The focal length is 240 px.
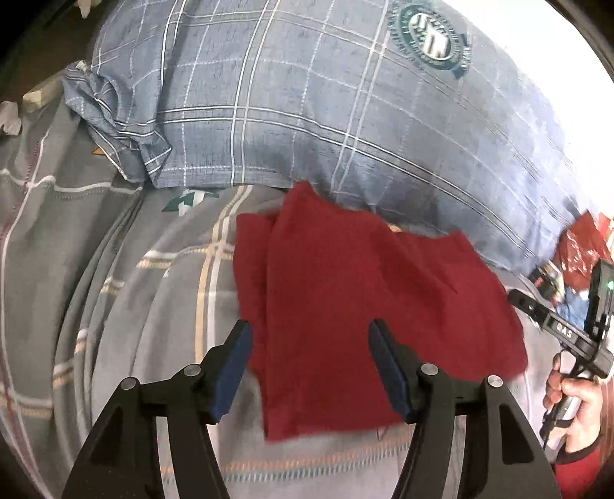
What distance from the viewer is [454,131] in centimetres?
28.6

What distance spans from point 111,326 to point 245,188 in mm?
224

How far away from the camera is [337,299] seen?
0.696ft

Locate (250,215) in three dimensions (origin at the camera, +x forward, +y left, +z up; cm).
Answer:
(25.5, 6.4, 4.9)

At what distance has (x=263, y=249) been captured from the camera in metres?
0.23

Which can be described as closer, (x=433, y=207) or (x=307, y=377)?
(x=307, y=377)

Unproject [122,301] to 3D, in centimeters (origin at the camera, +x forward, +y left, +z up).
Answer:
(16.1, 16.3, -3.6)

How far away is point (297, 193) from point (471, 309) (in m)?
0.26

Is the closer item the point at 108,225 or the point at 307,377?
the point at 307,377

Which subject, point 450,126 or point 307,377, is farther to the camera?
point 450,126

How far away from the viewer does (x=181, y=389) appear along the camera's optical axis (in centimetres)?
6.3

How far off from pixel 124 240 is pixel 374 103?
0.36 meters

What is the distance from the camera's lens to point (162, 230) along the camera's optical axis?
0.24 m

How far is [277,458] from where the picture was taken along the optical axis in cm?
12.7

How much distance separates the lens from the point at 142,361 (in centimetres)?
13.8

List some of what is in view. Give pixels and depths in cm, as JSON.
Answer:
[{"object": "grey patterned bedspread", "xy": [153, 307], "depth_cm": 17.1}, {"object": "small dark red garment", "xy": [357, 307], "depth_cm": 21.3}, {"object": "blue plaid pillow", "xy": [326, 115], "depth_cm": 26.9}]

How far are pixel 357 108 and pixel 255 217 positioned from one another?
19.9cm

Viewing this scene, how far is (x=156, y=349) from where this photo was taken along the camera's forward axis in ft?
0.50
